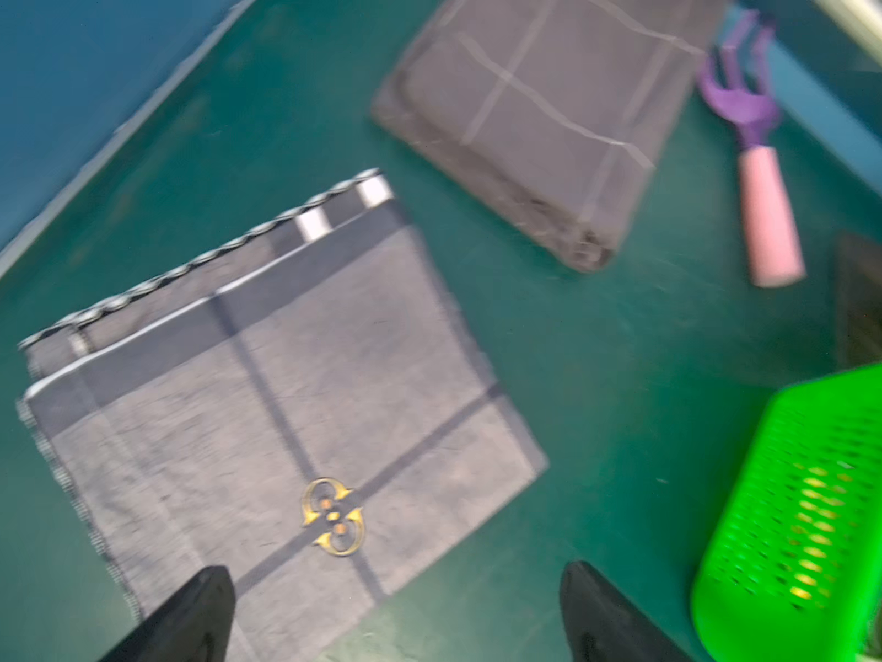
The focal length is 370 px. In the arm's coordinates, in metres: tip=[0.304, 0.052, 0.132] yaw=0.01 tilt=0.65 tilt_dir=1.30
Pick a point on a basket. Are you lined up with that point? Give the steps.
Basket: at (815, 492)
Spot straight below the gripper: (358, 467)
Error right in the picture: about 0.251 m
Error up in the picture: about -0.015 m
Picture right, in the arm's axes = (cos(yaw), sin(yaw)) = (cos(0.01), sin(0.01)) = (1.000, 0.010)
Picture up, in the arm's axes = (-sin(yaw), cos(yaw)) = (-0.010, 1.000)
Move = error right * picture right + error up * picture up = 0.251 * (1.000, 0.010) + (-0.015) * (-0.010, 1.000) = (0.251, -0.012) m
New position = tip + move = (0.304, 0.052) + (0.251, -0.012) = (0.555, 0.040) m
Length of the move = sqrt(0.251^2 + (-0.012)^2) = 0.251 m
Lined up (within 0.02 m)? 0.251 >= 0.02, so no
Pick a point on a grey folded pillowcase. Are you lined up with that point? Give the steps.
Grey folded pillowcase: at (288, 401)
Spot straight below the gripper: (358, 467)
Error right in the picture: about -0.040 m
Error up in the picture: about 0.034 m
Picture right, in the arm's axes = (cos(yaw), sin(yaw)) = (cos(0.01), sin(0.01)) = (1.000, 0.010)
Picture up, in the arm's axes = (-sin(yaw), cos(yaw)) = (-0.010, 1.000)
Move = error right * picture right + error up * picture up = -0.040 * (1.000, 0.010) + 0.034 * (-0.010, 1.000) = (-0.040, 0.034) m
New position = tip + move = (0.304, 0.052) + (-0.040, 0.034) = (0.264, 0.086) m
Length of the move = sqrt((-0.040)^2 + 0.034^2) = 0.052 m
Lined up (within 0.02 m)? 0.052 >= 0.02, so no
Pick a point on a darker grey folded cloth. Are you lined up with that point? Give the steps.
Darker grey folded cloth: at (541, 126)
Spot straight below the gripper: (358, 467)
Error right in the picture: about 0.117 m
Error up in the picture: about 0.203 m
Picture right, in the arm's axes = (cos(yaw), sin(yaw)) = (cos(0.01), sin(0.01)) = (1.000, 0.010)
Picture up, in the arm's axes = (-sin(yaw), cos(yaw)) = (-0.010, 1.000)
Move = error right * picture right + error up * picture up = 0.117 * (1.000, 0.010) + 0.203 * (-0.010, 1.000) = (0.115, 0.204) m
New position = tip + move = (0.304, 0.052) + (0.115, 0.204) = (0.419, 0.256) m
Length of the move = sqrt(0.115^2 + 0.204^2) = 0.234 m
Lined up (within 0.02 m)? 0.234 >= 0.02, so no
